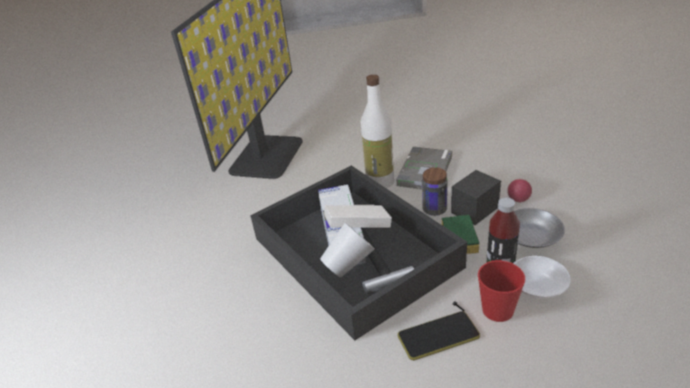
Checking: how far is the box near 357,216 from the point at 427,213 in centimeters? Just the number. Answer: 22
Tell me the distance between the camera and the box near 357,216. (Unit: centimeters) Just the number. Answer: 118
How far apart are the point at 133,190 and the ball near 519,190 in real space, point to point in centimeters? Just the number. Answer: 105
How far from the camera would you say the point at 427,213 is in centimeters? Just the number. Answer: 132
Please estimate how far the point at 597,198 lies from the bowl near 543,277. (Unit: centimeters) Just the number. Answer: 31
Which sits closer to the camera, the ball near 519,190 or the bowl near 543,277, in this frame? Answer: bowl
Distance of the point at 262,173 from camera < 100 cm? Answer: no
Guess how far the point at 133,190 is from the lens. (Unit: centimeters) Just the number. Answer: 155
